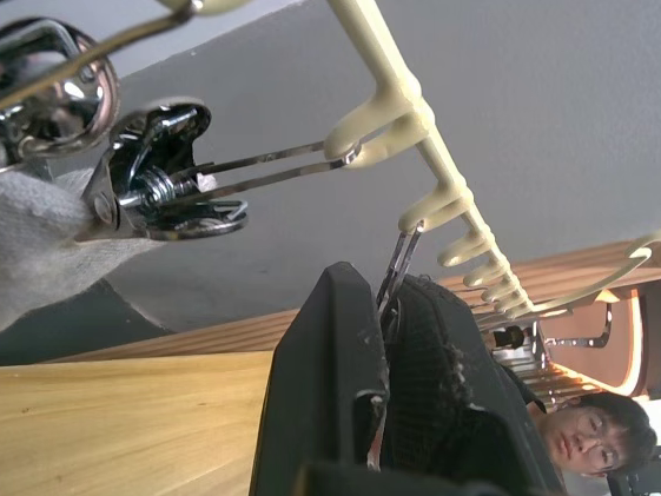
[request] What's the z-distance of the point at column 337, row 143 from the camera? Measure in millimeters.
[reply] About 87 mm.
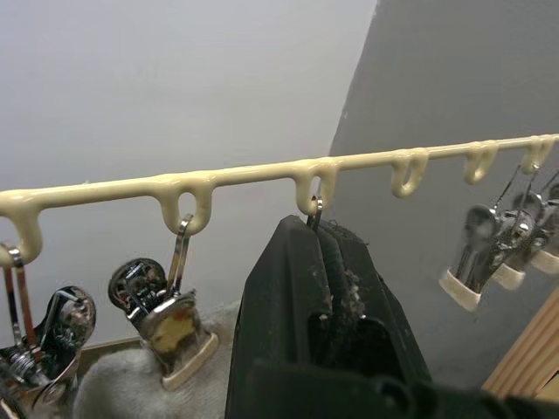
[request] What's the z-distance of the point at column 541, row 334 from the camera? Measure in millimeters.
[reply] About 394 mm.
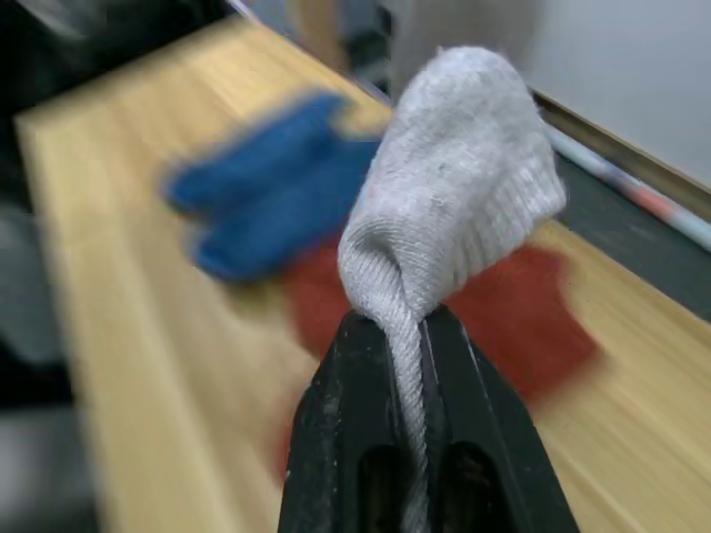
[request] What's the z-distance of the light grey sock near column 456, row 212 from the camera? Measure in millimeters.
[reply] About 80 mm.
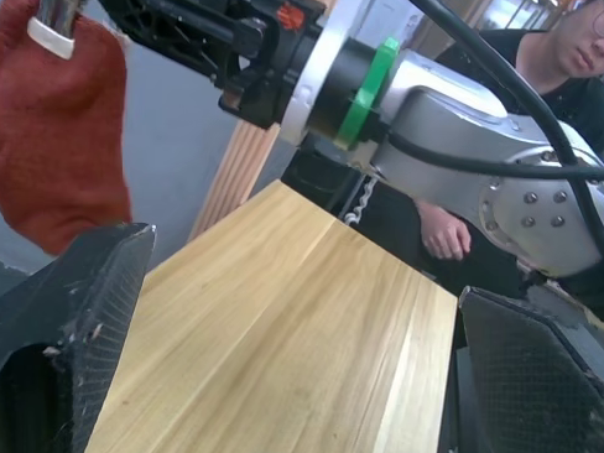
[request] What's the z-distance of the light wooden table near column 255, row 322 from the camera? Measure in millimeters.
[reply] About 430 mm.
